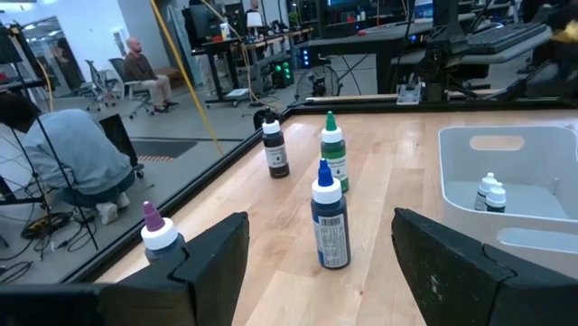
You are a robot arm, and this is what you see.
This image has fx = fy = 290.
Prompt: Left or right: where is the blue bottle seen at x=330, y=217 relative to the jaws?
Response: right

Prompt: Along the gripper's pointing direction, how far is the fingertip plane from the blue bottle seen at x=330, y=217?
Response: 14.6 cm

